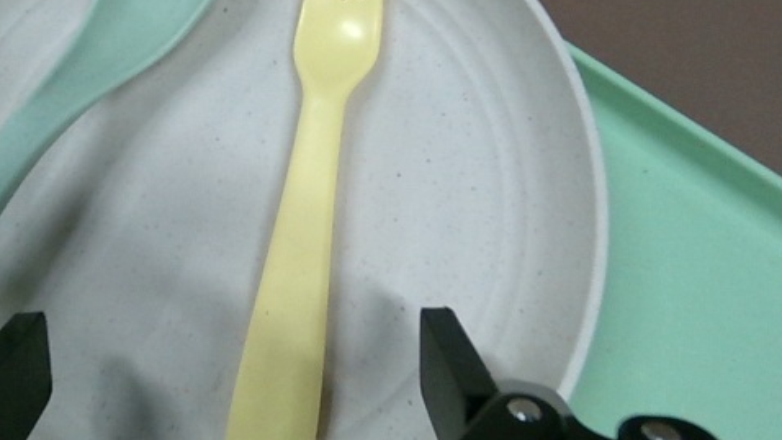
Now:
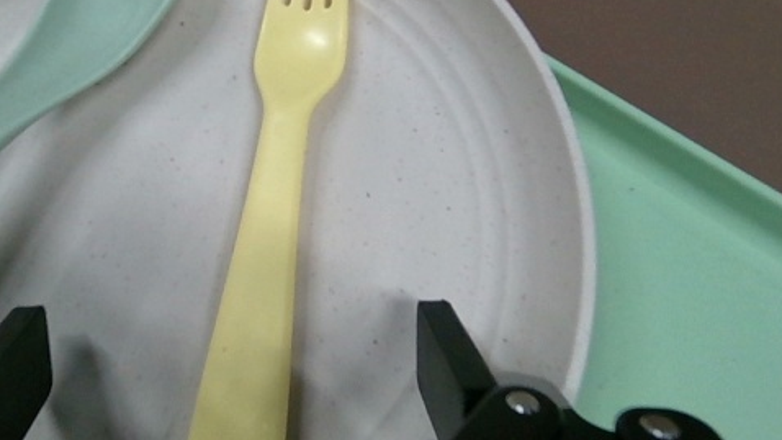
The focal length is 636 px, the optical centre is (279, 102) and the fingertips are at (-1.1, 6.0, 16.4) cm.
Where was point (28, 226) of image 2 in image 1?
[87, 198]
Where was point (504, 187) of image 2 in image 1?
[526, 170]
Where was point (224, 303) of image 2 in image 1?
[267, 271]
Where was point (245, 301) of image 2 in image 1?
[285, 270]
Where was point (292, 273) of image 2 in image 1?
[328, 246]
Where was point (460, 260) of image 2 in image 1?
[483, 237]
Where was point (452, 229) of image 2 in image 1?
[476, 208]
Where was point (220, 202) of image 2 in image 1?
[261, 178]
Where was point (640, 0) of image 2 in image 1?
out of view
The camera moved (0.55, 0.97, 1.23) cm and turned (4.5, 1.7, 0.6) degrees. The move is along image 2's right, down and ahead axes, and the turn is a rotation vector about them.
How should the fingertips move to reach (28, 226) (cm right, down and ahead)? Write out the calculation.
Same point in image 1: (87, 198)
Lens distortion: small
Without the rotation = (87, 198) rotated by (-4.5, -1.7, -0.6) degrees = (64, 253)
Shift in x = 64 - 28 = 36 px
Pixels from centre = 64 - 279 = -215 px
Depth = (focal length × move right - pixels from centre × move ahead) / shift = (636 × 0.55 - (-215) × 1.23) / 36 = (349.8 - (-264.45)) / 36 = 614.25 / 36 = 17.1 cm
Right of the camera = (x - centre x) × depth / focal length = (28 - 279) × 17.1 / 636 = -6.7 cm
Down from the camera = (y - centre y) × depth / focal length = (226 - 102) × 17.1 / 636 = 3.3 cm
From the fingertips = (right, down, depth) - fingertips = (-6.7, 3.3, 17.1) - (-1.1, 6.0, 16.4) = (-5.6, -2.7, 0.7) cm
Between the fingers? no
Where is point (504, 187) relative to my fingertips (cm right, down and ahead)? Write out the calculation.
Same point in image 1: (526, 170)
Lens distortion: small
Without the rotation = (526, 170) rotated by (-4.5, -1.7, -0.6) degrees = (508, 218)
Shift in y = 218 - 187 = 31 px
Pixels from centre = 218 - 102 = 116 px
Depth = (focal length × move down - pixels from centre × move ahead) / shift = (636 × 0.97 - 116 × 1.23) / 31 = (616.92 - 142.68) / 31 = 474.24 / 31 = 15.3 cm
Right of the camera = (x - centre x) × depth / focal length = (504 - 279) × 15.3 / 636 = 5.4 cm
Down from the camera = (y - centre y) × depth / focal length = (187 - 102) × 15.3 / 636 = 2.0 cm
From the fingertips = (right, down, depth) - fingertips = (5.4, 2.0, 15.3) - (-1.1, 6.0, 16.4) = (6.5, -4.0, -1.1) cm
Between the fingers? no
